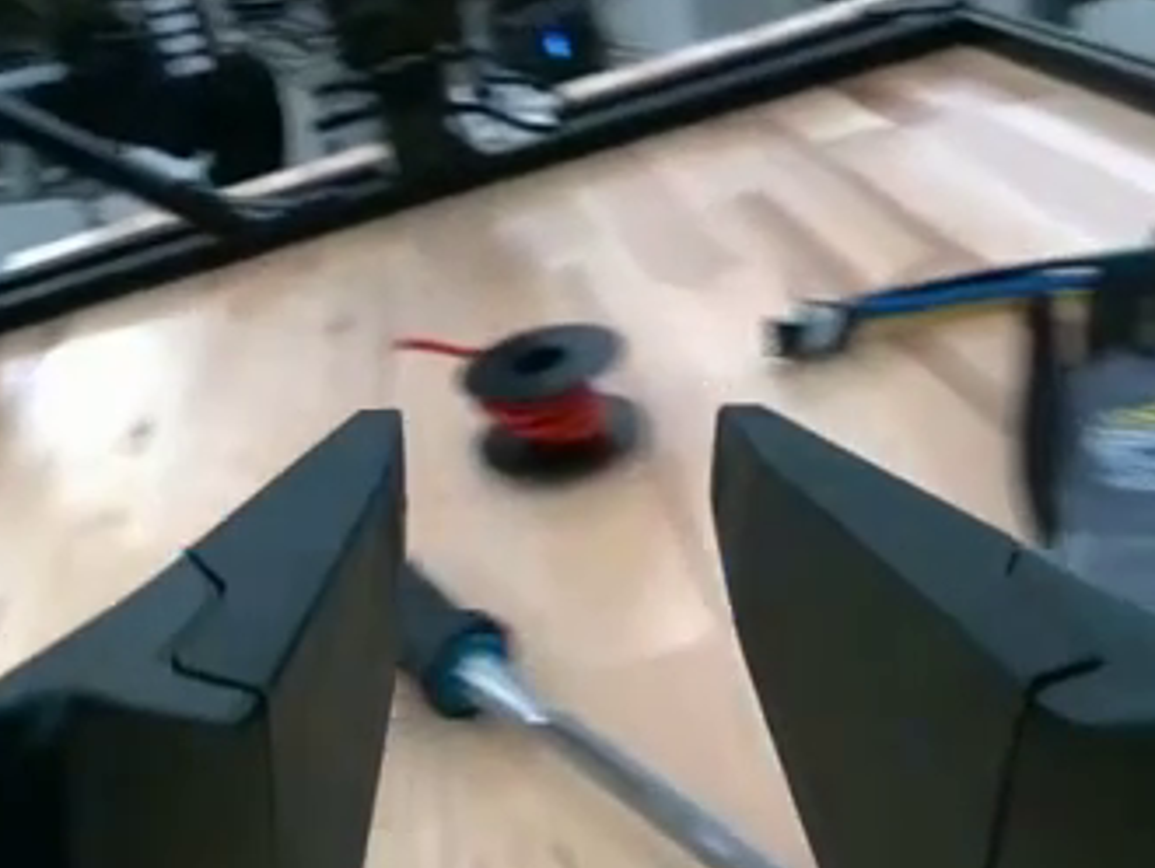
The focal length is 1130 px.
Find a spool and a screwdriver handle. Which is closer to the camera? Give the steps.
Spool: pixel (565, 428), depth ≈ 43.3 cm
Screwdriver handle: pixel (446, 631), depth ≈ 33.3 cm
Depths: 33.3 < 43.3
Closer to the camera: screwdriver handle
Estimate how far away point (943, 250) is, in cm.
51.2
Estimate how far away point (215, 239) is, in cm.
76.6
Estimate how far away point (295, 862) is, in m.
0.06
